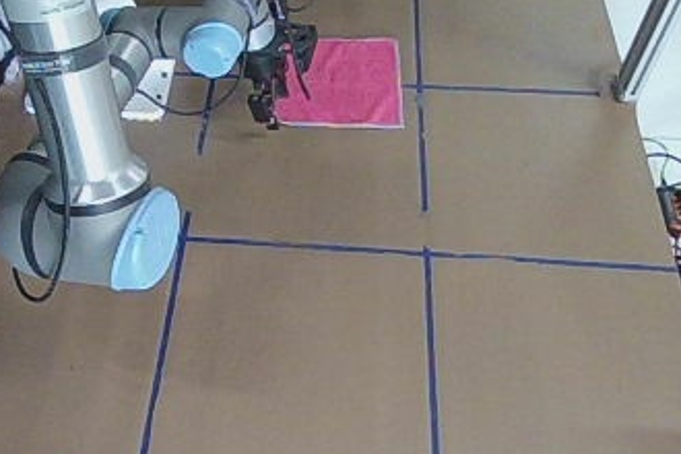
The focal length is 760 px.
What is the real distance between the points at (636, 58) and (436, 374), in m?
0.719
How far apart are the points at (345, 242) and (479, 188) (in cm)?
26.6
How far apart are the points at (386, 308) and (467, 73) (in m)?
0.579
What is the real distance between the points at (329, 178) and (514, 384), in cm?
47.3
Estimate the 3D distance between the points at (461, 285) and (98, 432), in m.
0.595
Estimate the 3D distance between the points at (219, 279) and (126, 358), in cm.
19.1
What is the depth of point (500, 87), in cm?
145.9
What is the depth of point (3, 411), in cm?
107.6
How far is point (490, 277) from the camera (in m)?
1.213
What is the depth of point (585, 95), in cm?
144.9
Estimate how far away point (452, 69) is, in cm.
149.5
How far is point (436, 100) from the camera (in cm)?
144.2
